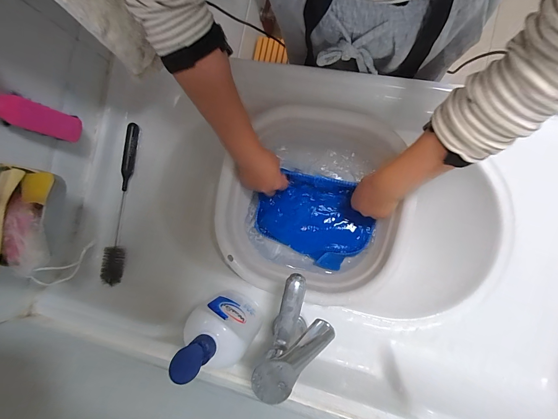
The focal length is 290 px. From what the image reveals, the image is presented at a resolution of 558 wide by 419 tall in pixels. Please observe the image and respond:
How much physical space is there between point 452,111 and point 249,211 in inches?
14.93

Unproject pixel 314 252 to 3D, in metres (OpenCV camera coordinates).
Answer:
(0.068, 0.083, 0.556)

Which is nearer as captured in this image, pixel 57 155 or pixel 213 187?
pixel 57 155

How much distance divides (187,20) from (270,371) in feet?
1.293

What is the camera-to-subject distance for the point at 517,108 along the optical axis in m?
0.263

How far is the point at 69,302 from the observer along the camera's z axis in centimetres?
49.3

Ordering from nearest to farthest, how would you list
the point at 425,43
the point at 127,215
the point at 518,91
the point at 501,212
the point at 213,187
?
the point at 518,91, the point at 425,43, the point at 501,212, the point at 127,215, the point at 213,187

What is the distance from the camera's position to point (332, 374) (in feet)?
1.519

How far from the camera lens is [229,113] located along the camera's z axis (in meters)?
0.395

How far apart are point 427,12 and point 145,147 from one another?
49.0 cm

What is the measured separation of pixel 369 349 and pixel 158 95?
578 millimetres

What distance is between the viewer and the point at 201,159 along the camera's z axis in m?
0.591

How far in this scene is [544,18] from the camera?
0.776ft

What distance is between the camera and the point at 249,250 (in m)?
0.537

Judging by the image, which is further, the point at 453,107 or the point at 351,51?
the point at 351,51

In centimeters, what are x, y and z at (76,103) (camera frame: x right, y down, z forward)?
(-33.7, -17.7, 48.5)

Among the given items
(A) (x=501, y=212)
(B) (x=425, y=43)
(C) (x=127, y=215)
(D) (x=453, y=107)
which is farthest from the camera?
(C) (x=127, y=215)

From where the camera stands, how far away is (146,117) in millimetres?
549

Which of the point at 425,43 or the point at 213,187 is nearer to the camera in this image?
the point at 425,43

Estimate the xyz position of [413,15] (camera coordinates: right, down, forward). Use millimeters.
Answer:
(162, -233, 352)

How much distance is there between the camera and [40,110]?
0.419 m

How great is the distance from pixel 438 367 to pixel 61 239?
0.635 meters

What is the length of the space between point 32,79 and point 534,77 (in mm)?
591
